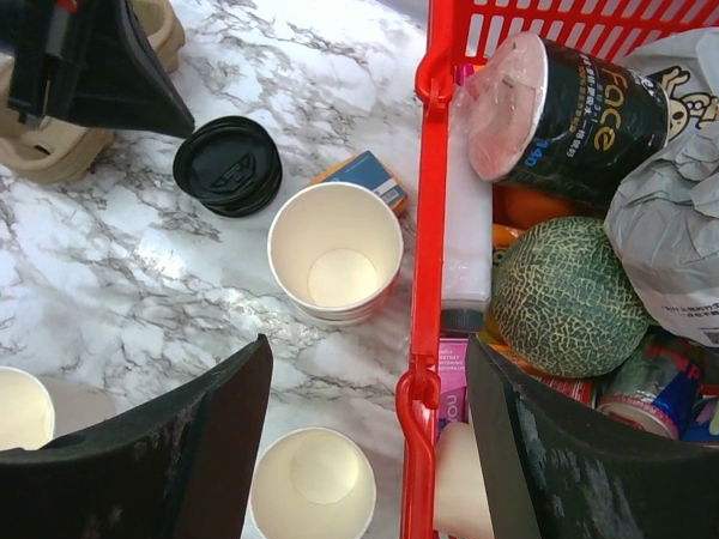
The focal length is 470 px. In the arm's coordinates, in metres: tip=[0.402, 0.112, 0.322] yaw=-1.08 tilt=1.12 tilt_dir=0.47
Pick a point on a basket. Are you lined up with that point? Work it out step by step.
Basket: at (467, 29)
Going straight down, the gripper lands at: (366, 391)
Offset right in the picture ≈ 0.078 m
Offset up in the picture ≈ 0.268 m
Picture right, in the arm's axes = (cos(yaw), sin(yaw)) = (cos(-1.08), sin(-1.08)) = (0.471, -0.882)
Picture up, in the arm's axes = (-sin(yaw), cos(yaw)) = (0.882, 0.471)
Move = offset right × picture right + offset up × picture up = 0.078 × (0.471, -0.882) + 0.268 × (0.882, 0.471) = (0.273, 0.057) m
New position = tip + move = (0.402, 0.112) + (0.273, 0.057) = (0.675, 0.169) m
Distance to move = √(0.273² + 0.057²) = 0.279 m
Lined up (within 0.02 m)? 0.279 ≥ 0.02, so no
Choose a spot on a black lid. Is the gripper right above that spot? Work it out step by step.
Black lid: at (228, 167)
Going straight down, the gripper lands at: (366, 391)
Offset right in the picture ≈ -0.133 m
Offset up in the picture ≈ 0.207 m
Picture right, in the arm's axes = (cos(yaw), sin(yaw)) = (cos(-1.08), sin(-1.08)) = (0.471, -0.882)
Picture up, in the arm's axes = (-sin(yaw), cos(yaw)) = (0.882, 0.471)
Move = offset right × picture right + offset up × picture up = -0.133 × (0.471, -0.882) + 0.207 × (0.882, 0.471) = (0.120, 0.215) m
New position = tip + move = (0.402, 0.112) + (0.120, 0.215) = (0.522, 0.327) m
Distance to move = √(0.120² + 0.215²) = 0.246 m
Lined up (within 0.02 m)? 0.246 ≥ 0.02, so no
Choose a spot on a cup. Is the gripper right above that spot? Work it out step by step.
Cup: at (313, 490)
Going straight down, the gripper lands at: (366, 391)
Offset right in the picture ≈ -0.042 m
Offset up in the picture ≈ -0.079 m
Picture right, in the arm's axes = (cos(yaw), sin(yaw)) = (cos(-1.08), sin(-1.08)) = (0.471, -0.882)
Picture up, in the arm's axes = (-sin(yaw), cos(yaw)) = (0.882, 0.471)
Move = offset right × picture right + offset up × picture up = -0.042 × (0.471, -0.882) + (-0.079) × (0.882, 0.471) = (-0.089, 0.000) m
New position = tip + move = (0.402, 0.112) + (-0.089, 0.000) = (0.313, 0.112) m
Distance to move = √((-0.089)² + 0.000²) = 0.089 m
Lined up (within 0.02 m)? 0.089 ≥ 0.02, so no
